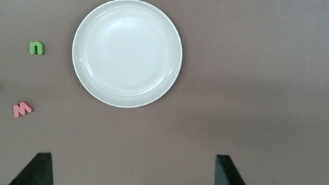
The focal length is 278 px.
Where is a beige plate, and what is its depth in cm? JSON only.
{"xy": [127, 52], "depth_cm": 51.8}
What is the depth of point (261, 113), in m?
0.55
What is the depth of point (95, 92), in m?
0.52
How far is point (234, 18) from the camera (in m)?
0.52
